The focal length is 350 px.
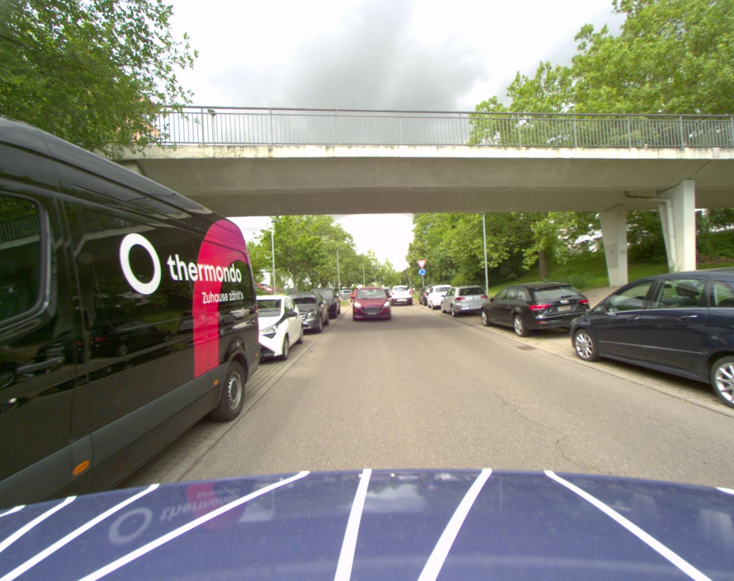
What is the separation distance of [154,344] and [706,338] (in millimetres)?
5886

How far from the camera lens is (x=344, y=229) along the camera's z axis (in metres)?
78.2

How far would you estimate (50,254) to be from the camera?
1.97 m

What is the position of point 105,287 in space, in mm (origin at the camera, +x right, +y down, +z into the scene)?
(-1733, -17, 2352)

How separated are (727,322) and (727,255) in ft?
103

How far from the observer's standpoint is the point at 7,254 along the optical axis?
1.74 metres

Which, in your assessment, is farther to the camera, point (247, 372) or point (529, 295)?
point (529, 295)

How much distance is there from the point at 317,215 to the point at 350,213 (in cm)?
136

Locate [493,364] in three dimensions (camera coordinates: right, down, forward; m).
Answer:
(2.61, 1.54, 7.33)

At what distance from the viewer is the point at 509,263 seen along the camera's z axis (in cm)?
3468

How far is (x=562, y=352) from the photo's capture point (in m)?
8.08

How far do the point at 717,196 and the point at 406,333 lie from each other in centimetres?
1582

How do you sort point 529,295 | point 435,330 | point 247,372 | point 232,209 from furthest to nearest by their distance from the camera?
point 232,209
point 435,330
point 529,295
point 247,372

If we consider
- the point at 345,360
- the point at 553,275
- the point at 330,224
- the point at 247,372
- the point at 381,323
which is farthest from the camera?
the point at 330,224

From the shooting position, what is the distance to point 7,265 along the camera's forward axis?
67.2 inches

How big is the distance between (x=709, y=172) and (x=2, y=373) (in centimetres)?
1830

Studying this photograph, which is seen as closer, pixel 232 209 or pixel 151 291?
pixel 151 291

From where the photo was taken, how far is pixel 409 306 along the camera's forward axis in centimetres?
2704

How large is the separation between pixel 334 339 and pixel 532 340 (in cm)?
605

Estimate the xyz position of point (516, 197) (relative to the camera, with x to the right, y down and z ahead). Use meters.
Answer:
(6.23, -3.85, 14.81)

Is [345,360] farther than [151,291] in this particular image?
Yes

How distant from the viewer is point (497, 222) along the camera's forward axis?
30.1m

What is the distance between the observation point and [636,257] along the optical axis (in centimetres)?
3025
